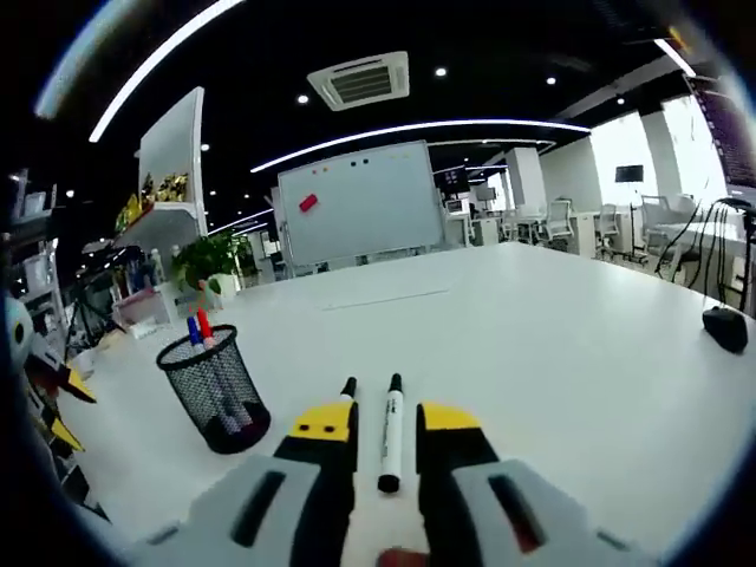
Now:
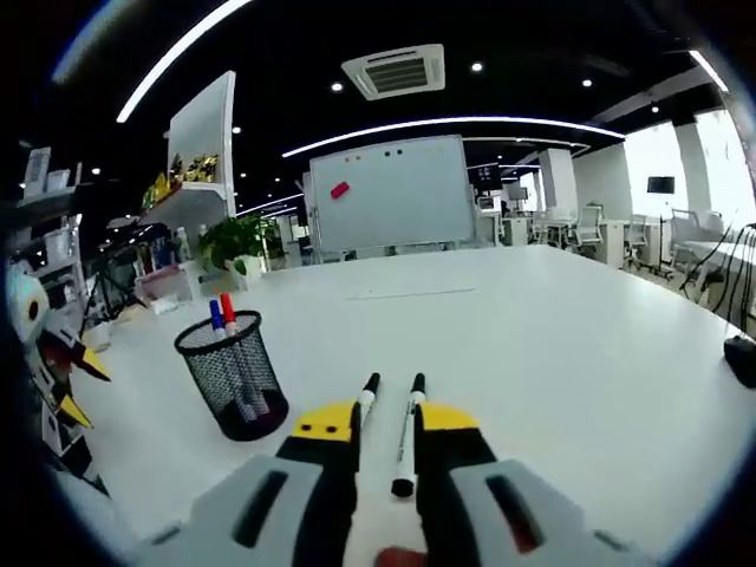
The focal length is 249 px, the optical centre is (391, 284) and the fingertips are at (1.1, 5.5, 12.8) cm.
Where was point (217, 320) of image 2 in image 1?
[195, 337]
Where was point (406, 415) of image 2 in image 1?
[386, 414]
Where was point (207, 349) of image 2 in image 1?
[187, 362]
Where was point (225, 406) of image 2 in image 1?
[208, 420]
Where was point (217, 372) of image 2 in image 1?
[199, 386]
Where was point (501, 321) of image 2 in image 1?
[474, 319]
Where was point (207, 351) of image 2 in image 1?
[187, 365]
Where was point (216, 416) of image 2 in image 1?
[201, 429]
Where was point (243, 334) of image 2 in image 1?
[221, 346]
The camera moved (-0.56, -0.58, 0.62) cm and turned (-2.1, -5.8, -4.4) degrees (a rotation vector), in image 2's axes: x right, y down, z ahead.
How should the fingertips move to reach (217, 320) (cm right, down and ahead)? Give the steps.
Same point in image 1: (195, 337)
Lens distortion: too large to triangulate
Depth by eye ≈ 19.4 cm
Right of the camera ≈ -16.6 cm
Down from the camera ≈ 3.5 cm
Offset = (right, down, depth) − fingertips = (-16.6, 3.5, 19.4) − (1.1, 5.5, 12.8) = (-17.7, -2.0, 6.6) cm
Would the fingertips close on that exact spot? no
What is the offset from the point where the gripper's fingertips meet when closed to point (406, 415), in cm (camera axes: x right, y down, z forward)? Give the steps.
Same point in image 1: (386, 414)
Lens distortion: small
Corrected for the turn = (386, 414) rotated by (2.1, 5.8, 4.4) degrees = (402, 403)
Shift in y = 403 − 415 = -12 px
Pixels from centre = 403 − 284 = 119 px
Depth = (focal length × move down − pixels from centre × move ahead) / shift = (249 × (-0.58) − 119 × 0.62) / (-12) = (-144.42 − 73.78) / (-12) = -218.2 / (-12) = 18.2 cm
Right of the camera ≈ 1.3 cm
Down from the camera ≈ 10.6 cm
Offset = (right, down, depth) − fingertips = (1.3, 10.6, 18.2) − (1.1, 5.5, 12.8) = (0.2, 5.1, 5.4) cm
Would the fingertips close on that exact spot? no
